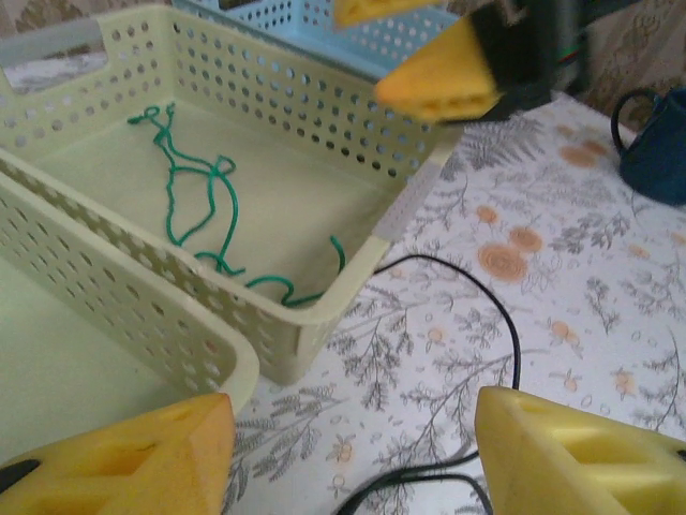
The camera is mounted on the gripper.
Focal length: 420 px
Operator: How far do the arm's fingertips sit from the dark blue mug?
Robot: 17.6 in.
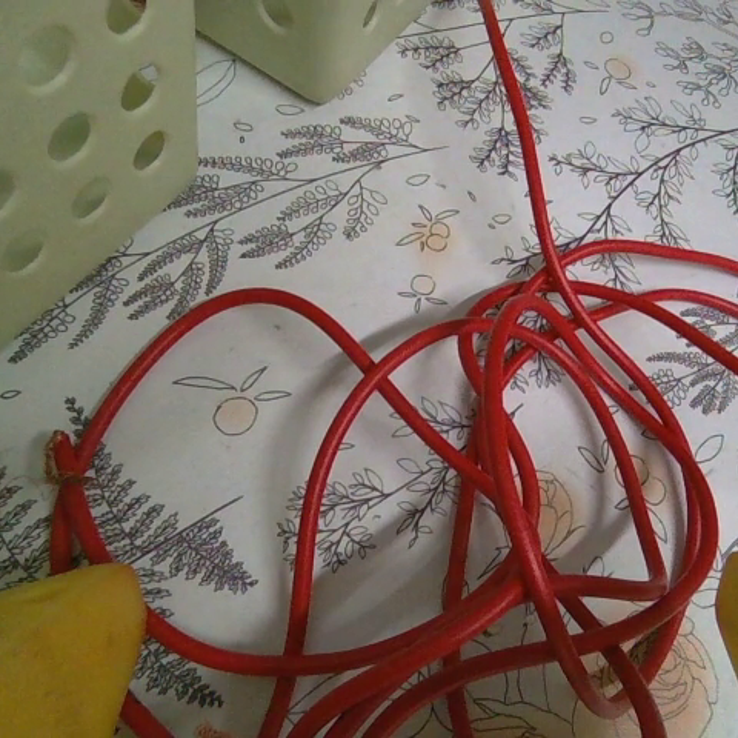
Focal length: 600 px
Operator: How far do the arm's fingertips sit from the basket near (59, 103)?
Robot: 3.5 in.
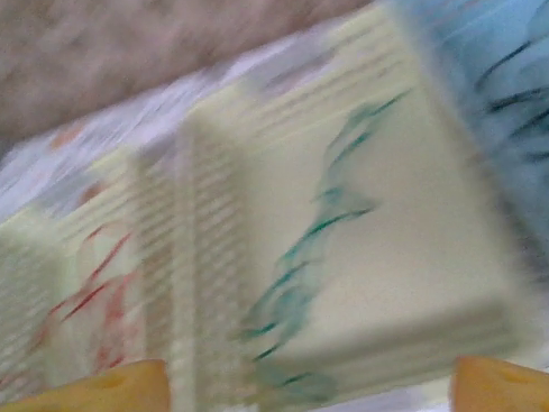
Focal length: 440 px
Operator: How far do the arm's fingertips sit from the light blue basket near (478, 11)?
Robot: 15.9 in.
